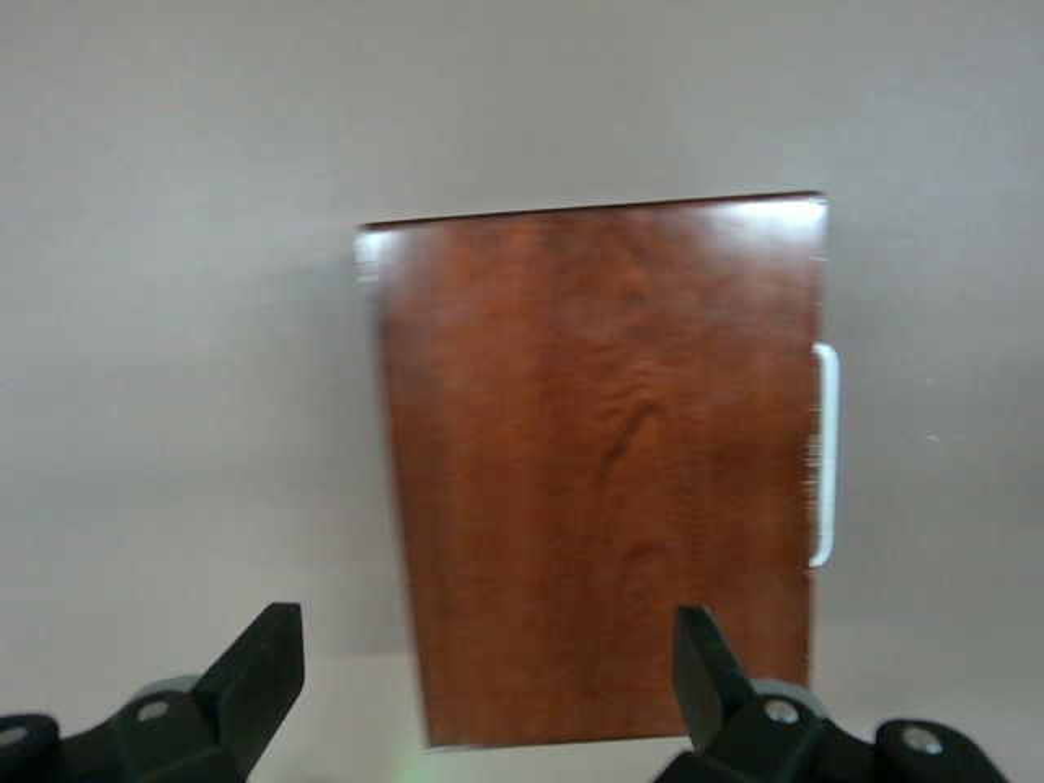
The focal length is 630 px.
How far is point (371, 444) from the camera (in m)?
0.60
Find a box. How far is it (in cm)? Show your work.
Pixel: (604, 473)
Edges: (587, 209), (625, 738)
Apparent size = sqrt((625 - 587)^2 + (738 - 209)^2) = 530 px
Physical size: about 34.0 cm
Distance from the camera = focal length * physical size / apparent size = 630 * 34.0 / 530 = 40.4 cm
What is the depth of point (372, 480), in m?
0.61
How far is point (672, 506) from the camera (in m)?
0.39
